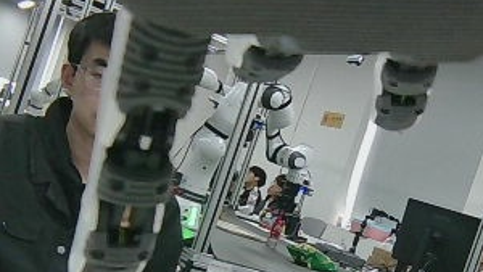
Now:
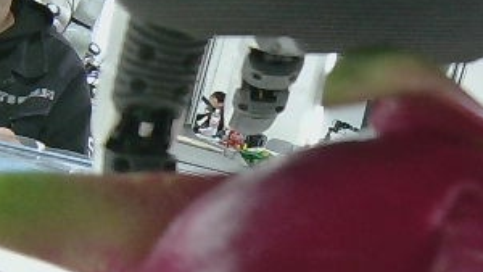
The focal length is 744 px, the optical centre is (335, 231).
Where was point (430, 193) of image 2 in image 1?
out of view
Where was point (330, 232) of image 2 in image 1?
out of view
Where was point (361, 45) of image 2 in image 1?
on the gripper
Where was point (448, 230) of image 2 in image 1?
out of view
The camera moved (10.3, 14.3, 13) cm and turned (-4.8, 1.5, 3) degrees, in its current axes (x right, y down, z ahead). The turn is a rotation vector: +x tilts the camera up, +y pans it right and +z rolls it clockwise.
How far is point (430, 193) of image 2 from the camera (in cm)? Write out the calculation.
Match in image 1: out of view, so can't triangulate
Estimated depth: about 10.1 cm
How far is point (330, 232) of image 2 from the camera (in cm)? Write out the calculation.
Match in image 1: out of view, so can't triangulate
Estimated depth: about 9.9 cm
